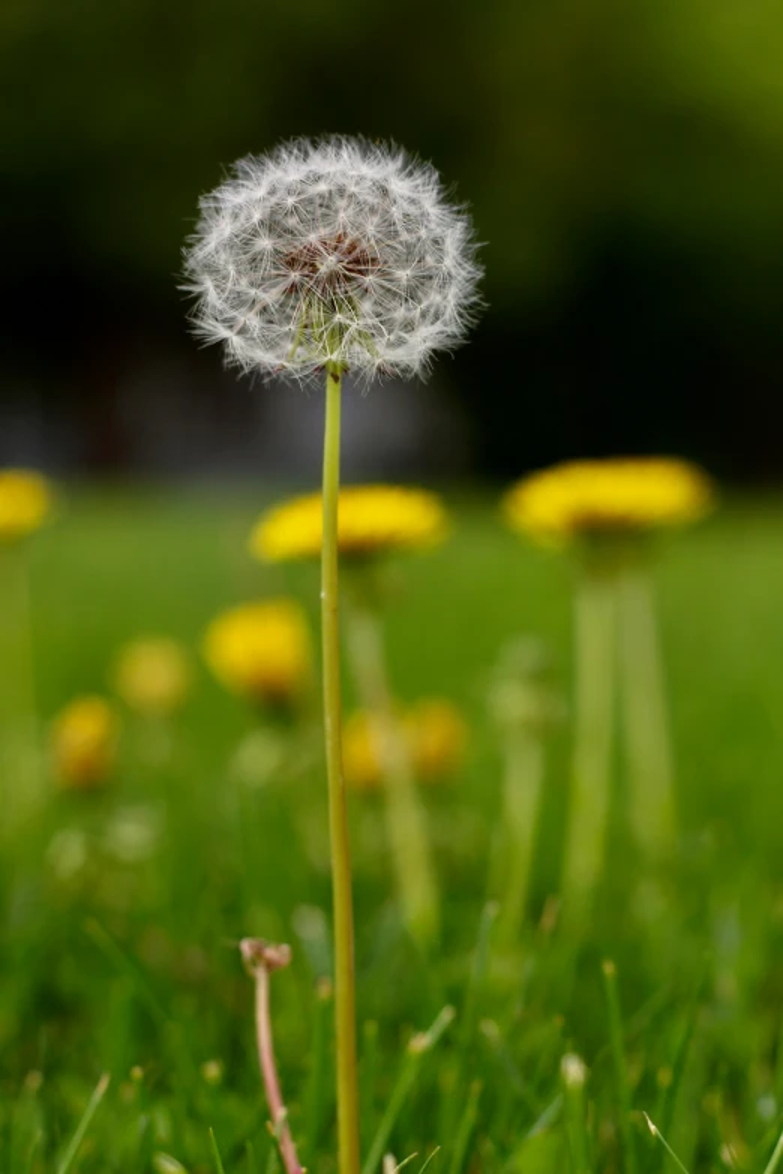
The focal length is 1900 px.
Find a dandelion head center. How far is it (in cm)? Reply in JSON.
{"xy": [330, 264], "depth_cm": 24.8}
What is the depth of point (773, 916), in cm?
40.4
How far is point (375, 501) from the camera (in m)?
0.354
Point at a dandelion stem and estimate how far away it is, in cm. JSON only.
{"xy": [590, 742], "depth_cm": 46.9}
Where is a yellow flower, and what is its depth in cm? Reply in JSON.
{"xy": [608, 498], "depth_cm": 38.7}
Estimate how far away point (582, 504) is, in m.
0.387
